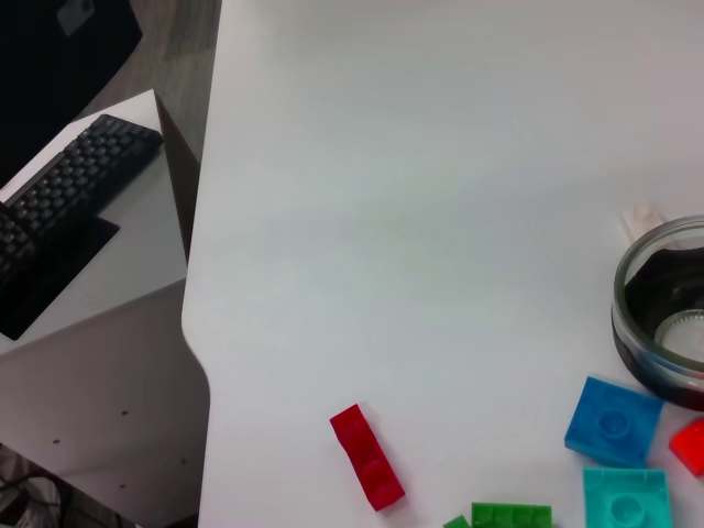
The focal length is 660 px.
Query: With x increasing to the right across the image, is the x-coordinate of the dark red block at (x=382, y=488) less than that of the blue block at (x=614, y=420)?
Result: Yes.
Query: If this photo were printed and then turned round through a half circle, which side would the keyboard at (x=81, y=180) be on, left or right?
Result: Right.
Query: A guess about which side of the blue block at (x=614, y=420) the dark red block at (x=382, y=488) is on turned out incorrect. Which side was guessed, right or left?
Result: Right.
